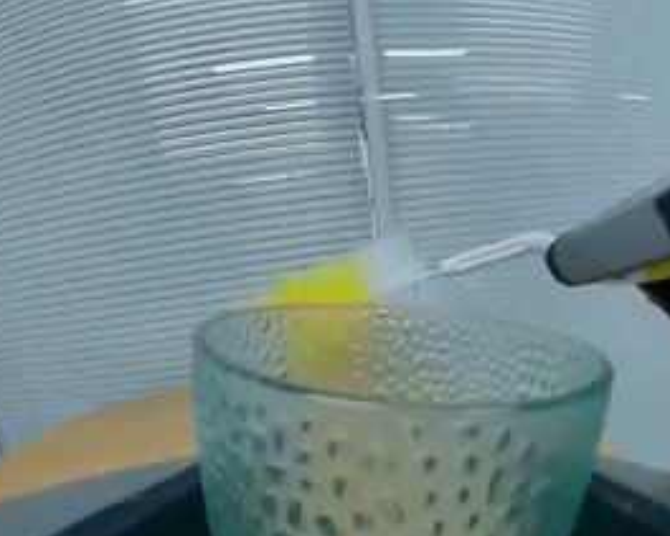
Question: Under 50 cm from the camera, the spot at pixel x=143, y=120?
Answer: No

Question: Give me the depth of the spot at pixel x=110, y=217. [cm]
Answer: 70.6

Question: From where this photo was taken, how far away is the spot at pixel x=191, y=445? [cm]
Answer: 51.3

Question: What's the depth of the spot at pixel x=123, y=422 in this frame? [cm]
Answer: 59.9

